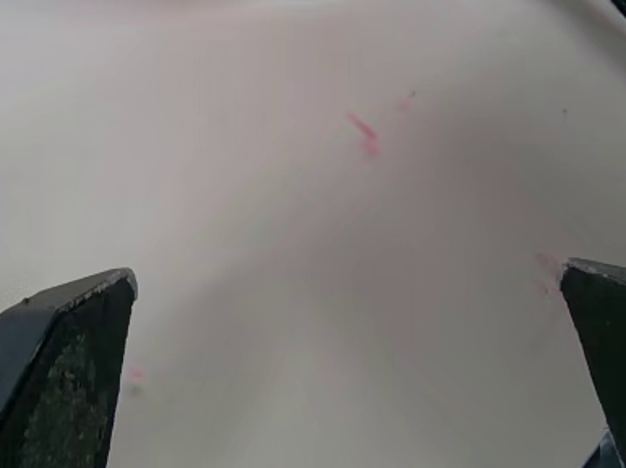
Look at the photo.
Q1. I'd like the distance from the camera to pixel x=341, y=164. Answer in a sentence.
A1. Looking through the camera, pixel x=341, y=164 is about 23.2 cm away.

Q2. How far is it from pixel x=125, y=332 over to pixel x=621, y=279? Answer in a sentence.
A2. In the real scene, pixel x=125, y=332 and pixel x=621, y=279 are separated by 7.3 cm, point to point.

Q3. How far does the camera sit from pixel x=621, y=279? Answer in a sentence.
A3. In this image, the depth of pixel x=621, y=279 is roughly 9.1 cm.

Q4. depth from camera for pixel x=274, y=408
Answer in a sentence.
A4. The distance from the camera to pixel x=274, y=408 is 17.0 cm.

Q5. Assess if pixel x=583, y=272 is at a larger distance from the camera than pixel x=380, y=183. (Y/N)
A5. N

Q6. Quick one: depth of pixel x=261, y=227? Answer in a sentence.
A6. Pixel x=261, y=227 sits 20.6 cm from the camera.

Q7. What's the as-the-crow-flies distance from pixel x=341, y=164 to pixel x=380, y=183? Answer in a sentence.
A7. The straight-line distance between pixel x=341, y=164 and pixel x=380, y=183 is 1.6 cm.

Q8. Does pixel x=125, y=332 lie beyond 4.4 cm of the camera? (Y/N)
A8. Y

